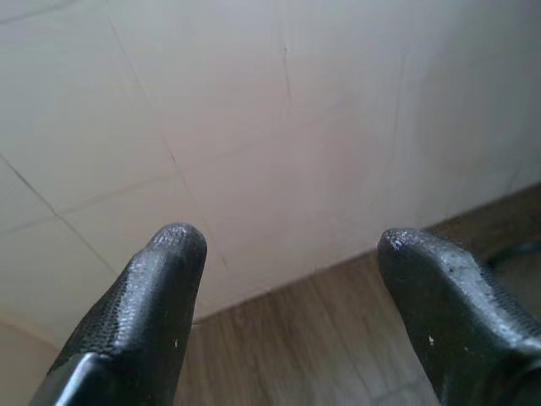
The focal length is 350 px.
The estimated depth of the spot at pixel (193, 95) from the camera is 46.3 centimeters.
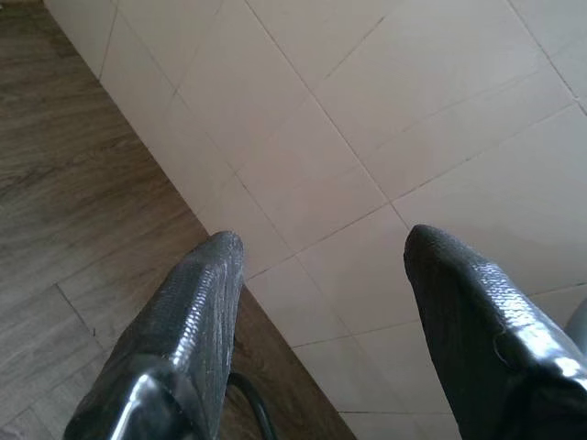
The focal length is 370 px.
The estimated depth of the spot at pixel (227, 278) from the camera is 8.0 centimeters.
